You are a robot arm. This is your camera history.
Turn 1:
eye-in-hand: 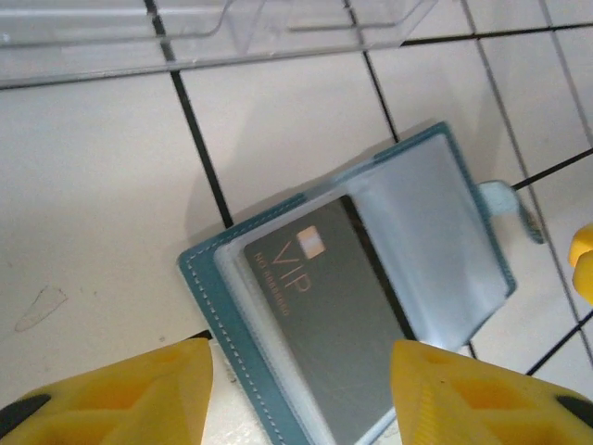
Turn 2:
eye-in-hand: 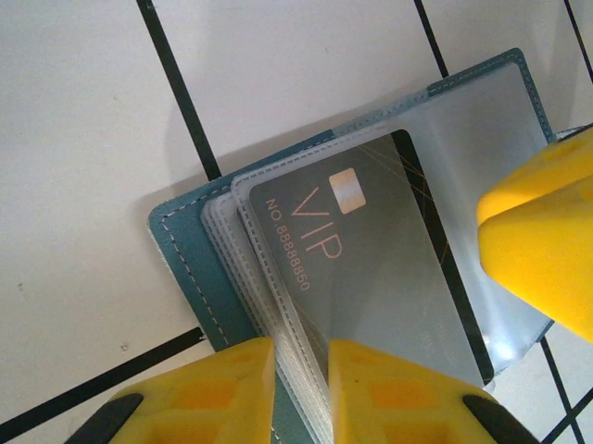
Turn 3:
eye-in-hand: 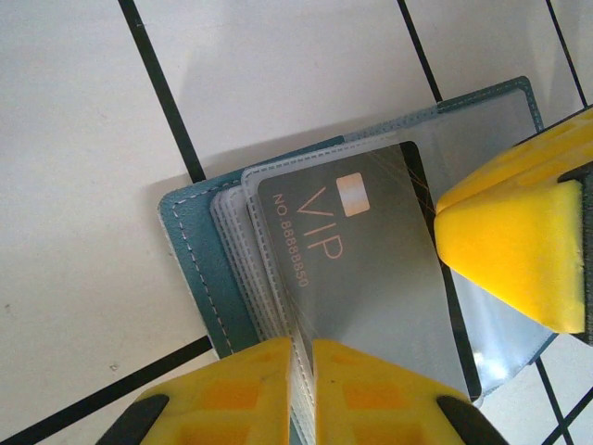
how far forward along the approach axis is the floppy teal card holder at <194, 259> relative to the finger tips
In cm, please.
0.9 centimeters.

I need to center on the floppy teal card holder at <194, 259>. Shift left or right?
Left.

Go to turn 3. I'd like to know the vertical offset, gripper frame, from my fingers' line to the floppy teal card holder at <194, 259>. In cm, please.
2.4 centimeters up.

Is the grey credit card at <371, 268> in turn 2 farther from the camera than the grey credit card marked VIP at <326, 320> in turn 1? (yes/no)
No.

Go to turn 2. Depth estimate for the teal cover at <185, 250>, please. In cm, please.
8.9 centimeters.

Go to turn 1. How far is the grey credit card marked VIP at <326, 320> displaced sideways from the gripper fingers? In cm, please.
1.1 centimeters to the right.

